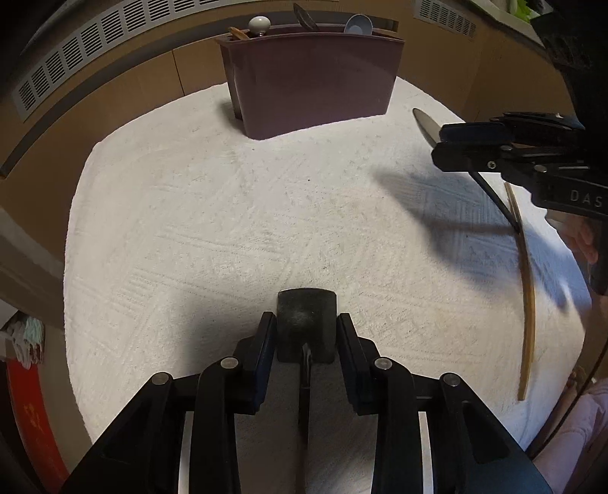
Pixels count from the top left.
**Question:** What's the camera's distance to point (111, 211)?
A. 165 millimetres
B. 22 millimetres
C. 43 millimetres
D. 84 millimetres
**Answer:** A

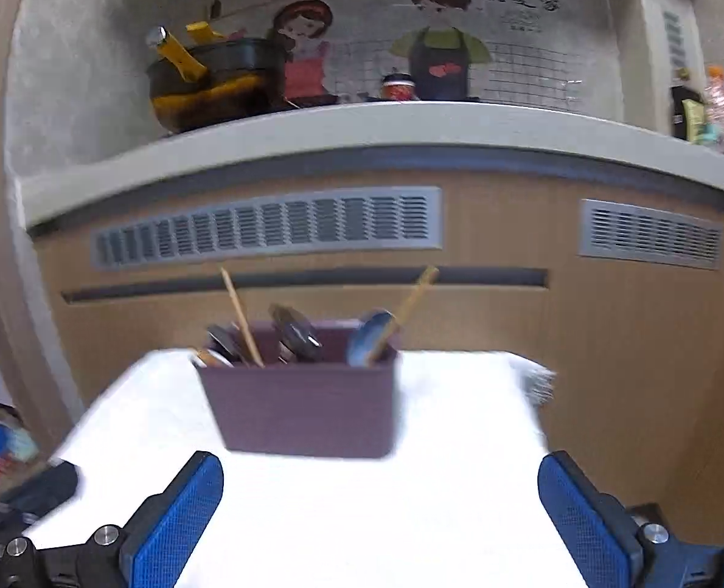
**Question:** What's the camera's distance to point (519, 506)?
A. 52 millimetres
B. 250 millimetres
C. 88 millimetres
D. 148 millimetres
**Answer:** B

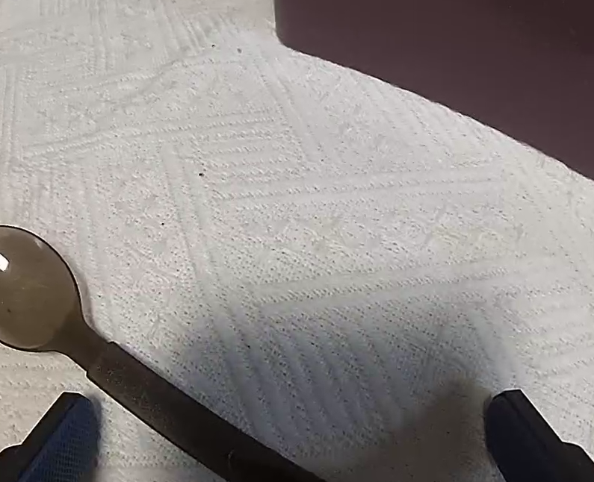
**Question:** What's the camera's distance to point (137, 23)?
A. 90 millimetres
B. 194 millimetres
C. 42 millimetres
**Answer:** B

